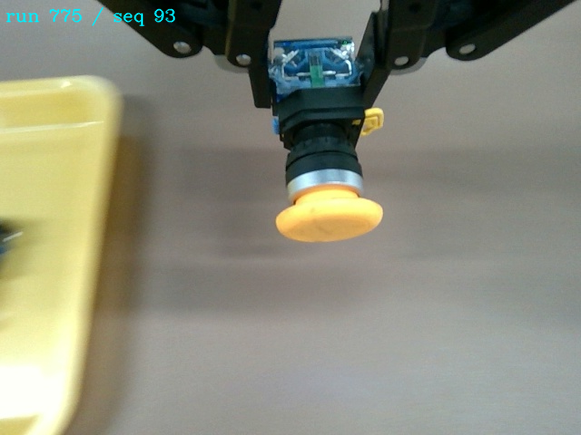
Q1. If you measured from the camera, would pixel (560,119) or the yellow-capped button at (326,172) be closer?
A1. the yellow-capped button at (326,172)

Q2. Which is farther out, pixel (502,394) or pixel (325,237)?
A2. pixel (502,394)

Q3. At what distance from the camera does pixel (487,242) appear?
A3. 0.237 meters

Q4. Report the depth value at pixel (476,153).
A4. 0.261 meters

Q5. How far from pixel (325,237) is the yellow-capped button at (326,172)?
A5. 0.034 meters

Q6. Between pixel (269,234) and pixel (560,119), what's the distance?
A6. 0.239 meters

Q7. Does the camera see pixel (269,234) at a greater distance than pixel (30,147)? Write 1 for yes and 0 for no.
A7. 0

